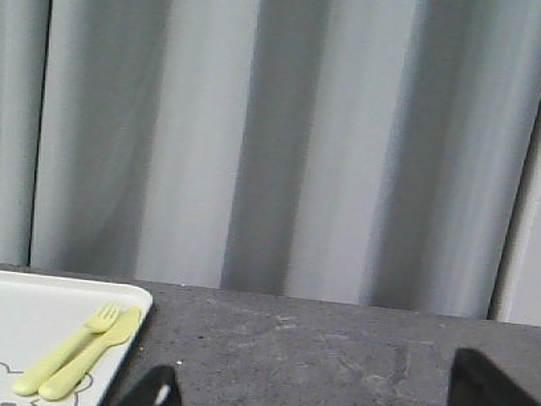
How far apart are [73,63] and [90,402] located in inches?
14.10

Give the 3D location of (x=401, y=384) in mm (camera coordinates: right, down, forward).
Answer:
(123, 171, 605)

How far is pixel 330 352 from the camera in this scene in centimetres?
64.6

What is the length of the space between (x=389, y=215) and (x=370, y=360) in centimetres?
17.5

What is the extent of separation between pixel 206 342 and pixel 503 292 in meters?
0.355

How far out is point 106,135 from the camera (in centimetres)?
75.3

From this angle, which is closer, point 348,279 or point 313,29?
point 313,29

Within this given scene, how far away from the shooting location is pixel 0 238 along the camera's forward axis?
763 millimetres

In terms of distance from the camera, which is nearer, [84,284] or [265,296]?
[84,284]

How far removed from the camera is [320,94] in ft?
2.439

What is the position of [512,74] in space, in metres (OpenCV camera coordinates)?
(0.256, -0.135, 0.685)

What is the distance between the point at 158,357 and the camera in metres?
0.605

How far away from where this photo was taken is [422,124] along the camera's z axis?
2.344 feet

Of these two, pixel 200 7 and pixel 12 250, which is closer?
pixel 200 7

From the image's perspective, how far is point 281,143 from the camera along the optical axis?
753mm

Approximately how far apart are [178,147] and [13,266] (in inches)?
8.92

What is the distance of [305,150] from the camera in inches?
30.10

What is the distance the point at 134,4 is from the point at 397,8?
27.9 cm

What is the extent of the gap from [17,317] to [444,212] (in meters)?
0.471

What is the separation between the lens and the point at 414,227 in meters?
0.758

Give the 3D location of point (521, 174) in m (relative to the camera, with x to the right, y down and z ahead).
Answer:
(0.279, -0.032, 0.715)
